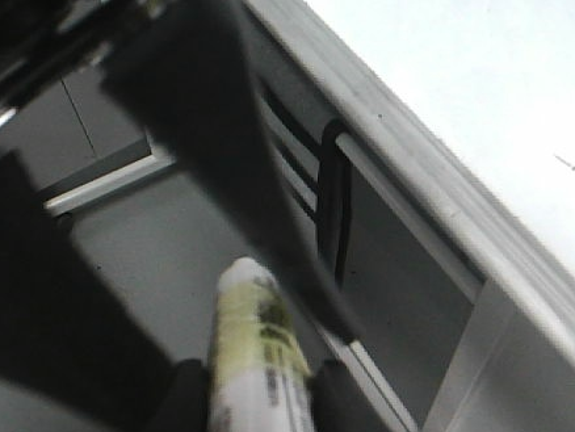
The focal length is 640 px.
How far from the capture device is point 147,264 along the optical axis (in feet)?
4.22

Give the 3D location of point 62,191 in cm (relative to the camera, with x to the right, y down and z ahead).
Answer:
(-44.3, -4.9, 125.6)

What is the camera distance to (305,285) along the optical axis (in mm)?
127

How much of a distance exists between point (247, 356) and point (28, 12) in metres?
0.06

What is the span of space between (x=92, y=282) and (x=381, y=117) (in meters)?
0.17

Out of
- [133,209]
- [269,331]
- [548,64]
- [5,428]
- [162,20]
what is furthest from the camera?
[133,209]

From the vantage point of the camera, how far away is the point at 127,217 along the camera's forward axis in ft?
4.44

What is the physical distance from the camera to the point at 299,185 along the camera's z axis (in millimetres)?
510

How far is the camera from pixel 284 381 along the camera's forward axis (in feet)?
0.33

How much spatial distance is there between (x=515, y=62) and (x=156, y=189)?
3.954 ft

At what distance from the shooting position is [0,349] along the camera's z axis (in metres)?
0.11

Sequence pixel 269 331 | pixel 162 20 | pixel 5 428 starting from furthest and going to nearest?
pixel 5 428, pixel 269 331, pixel 162 20

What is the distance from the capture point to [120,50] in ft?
0.32

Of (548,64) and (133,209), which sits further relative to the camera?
(133,209)

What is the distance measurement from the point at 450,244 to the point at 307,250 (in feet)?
0.44

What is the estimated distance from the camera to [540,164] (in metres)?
0.23

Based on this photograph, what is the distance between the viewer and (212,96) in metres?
0.11

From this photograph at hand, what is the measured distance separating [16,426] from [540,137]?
1143 mm

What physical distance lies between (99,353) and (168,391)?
2.5cm

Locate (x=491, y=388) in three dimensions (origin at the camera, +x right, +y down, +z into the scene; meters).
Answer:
(0.117, 0.099, 0.371)

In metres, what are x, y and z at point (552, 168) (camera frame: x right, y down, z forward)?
(0.089, -0.016, 0.223)

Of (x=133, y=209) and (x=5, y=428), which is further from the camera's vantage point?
(x=133, y=209)
